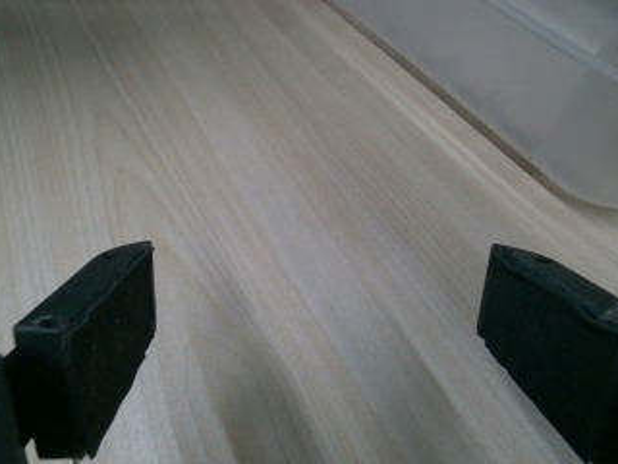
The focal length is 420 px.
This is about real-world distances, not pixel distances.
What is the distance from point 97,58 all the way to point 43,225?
0.333ft

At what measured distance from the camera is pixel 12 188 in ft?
0.533

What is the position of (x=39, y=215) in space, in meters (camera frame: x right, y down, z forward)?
(-0.105, -0.006, 0.155)

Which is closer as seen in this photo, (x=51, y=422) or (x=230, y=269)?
(x=51, y=422)

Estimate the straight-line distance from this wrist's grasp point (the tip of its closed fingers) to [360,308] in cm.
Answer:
3.2

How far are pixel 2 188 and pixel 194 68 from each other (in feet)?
0.328

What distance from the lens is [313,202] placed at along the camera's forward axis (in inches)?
6.13

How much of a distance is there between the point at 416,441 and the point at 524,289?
0.058m

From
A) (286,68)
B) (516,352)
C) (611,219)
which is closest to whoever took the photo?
(516,352)

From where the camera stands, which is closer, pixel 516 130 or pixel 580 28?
pixel 516 130

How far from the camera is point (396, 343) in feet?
0.421

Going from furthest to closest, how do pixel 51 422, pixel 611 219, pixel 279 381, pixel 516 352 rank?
pixel 611 219
pixel 279 381
pixel 516 352
pixel 51 422

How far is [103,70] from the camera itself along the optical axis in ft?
0.660

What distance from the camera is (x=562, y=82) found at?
0.127 m

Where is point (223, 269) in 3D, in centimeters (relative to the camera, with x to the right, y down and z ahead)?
(-2.9, 1.3, 14.2)

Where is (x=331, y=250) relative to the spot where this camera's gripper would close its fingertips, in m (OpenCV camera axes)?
(0.008, 0.000, 0.032)

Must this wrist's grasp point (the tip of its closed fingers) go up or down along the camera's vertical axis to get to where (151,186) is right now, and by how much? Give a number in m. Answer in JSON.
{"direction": "up", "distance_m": 0.024}

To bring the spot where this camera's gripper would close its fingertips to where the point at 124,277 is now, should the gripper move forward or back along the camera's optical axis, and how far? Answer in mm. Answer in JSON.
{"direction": "back", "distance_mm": 36}

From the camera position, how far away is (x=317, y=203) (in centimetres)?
15.5

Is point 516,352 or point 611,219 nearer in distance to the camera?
point 516,352

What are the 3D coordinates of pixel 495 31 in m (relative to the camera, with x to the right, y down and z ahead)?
(0.059, -0.063, 0.137)

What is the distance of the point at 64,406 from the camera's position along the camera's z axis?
6.0 centimetres

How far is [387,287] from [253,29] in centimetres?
15.2

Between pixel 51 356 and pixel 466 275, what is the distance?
0.120 m

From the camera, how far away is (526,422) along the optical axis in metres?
0.117

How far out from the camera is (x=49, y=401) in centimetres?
6.1

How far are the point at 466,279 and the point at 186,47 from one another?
17.1 centimetres
